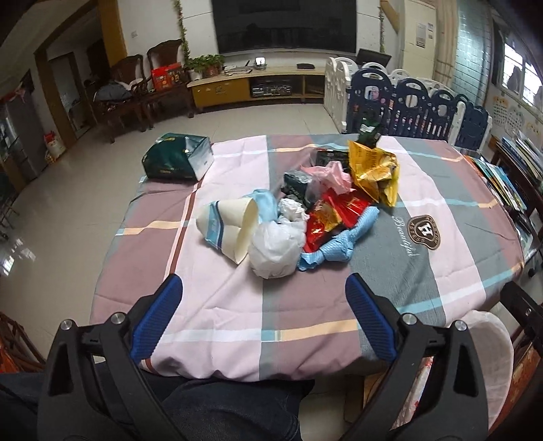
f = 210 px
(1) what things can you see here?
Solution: crumpled wrappers, green box, table, tablecloth, bin, tv, chairs, plants
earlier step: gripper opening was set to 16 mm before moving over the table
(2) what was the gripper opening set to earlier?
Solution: it was set to 16 mm.
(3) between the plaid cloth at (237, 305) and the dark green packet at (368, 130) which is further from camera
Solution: dark green packet
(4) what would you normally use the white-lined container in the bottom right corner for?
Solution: it's normally used for throwing away rubbish.
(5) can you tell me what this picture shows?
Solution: a robot's two dark gripper fingers reach over a table with a striped cloth and a pile of crumpled wrappers, in a living room.
